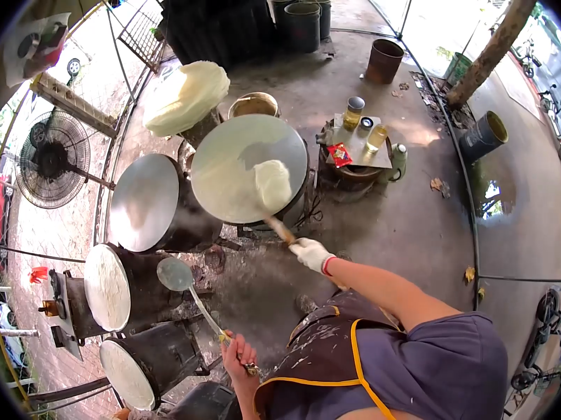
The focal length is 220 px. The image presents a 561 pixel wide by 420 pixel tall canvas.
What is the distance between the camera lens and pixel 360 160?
0.975m

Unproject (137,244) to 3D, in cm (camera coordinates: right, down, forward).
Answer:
(-53.3, 12.7, 66.3)

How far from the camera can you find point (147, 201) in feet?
2.199

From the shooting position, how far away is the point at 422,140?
1.509 meters

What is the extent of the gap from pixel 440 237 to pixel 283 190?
148.0 cm

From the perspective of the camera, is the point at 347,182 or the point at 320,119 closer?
the point at 347,182

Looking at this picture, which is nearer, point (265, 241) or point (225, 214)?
point (225, 214)

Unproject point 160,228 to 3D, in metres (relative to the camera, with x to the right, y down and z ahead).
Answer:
(-0.415, 0.062, 0.662)

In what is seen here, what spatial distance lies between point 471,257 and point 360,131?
5.060 feet

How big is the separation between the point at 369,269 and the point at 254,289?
3.701 feet

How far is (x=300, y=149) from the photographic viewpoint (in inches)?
26.64

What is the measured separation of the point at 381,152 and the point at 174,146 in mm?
1689

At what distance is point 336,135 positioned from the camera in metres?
0.999

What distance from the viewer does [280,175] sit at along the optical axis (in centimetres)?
65.1

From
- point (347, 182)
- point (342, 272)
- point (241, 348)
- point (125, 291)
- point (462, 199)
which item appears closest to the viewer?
point (241, 348)

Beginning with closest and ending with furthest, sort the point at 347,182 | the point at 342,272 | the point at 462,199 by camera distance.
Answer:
the point at 342,272 → the point at 347,182 → the point at 462,199

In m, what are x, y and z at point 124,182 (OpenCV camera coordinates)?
(-0.640, -0.117, 0.709)

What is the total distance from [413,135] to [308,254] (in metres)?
1.675

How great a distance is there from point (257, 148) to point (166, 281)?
1.603 feet

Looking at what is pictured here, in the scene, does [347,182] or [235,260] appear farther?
[235,260]

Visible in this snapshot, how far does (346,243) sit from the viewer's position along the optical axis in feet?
4.632

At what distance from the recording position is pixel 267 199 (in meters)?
0.631

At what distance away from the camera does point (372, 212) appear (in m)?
1.423
